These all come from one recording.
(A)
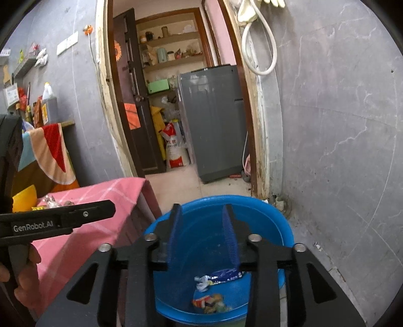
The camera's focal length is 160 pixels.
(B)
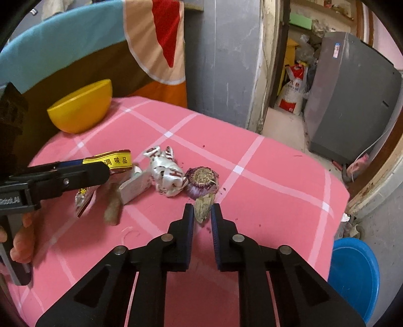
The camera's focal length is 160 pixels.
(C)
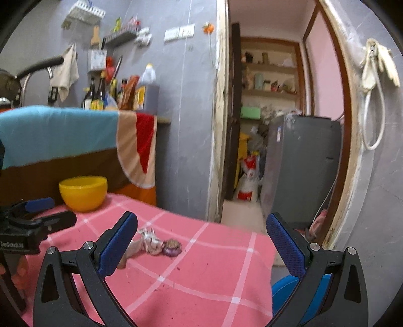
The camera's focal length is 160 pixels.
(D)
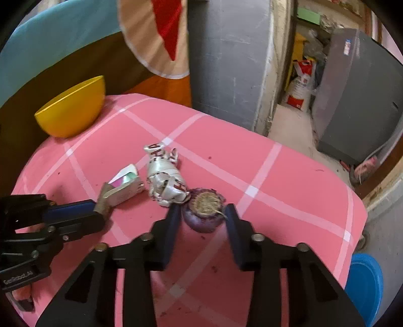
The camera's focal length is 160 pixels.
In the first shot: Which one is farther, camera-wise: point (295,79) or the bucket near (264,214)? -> Point (295,79).
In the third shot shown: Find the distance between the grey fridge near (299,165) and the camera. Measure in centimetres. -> 87.3 cm.
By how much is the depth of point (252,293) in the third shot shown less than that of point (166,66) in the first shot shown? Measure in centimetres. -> 149.4 cm.
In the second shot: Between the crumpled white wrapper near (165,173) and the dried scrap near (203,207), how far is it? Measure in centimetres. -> 4.2 cm.
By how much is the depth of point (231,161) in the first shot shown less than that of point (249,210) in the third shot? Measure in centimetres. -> 18.0 cm.
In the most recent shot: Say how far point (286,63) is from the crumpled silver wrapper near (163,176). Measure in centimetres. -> 61.2 cm.
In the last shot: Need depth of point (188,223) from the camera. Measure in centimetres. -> 10.8 cm.
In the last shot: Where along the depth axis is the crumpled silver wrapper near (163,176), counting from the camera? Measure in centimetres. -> 11.0 cm.
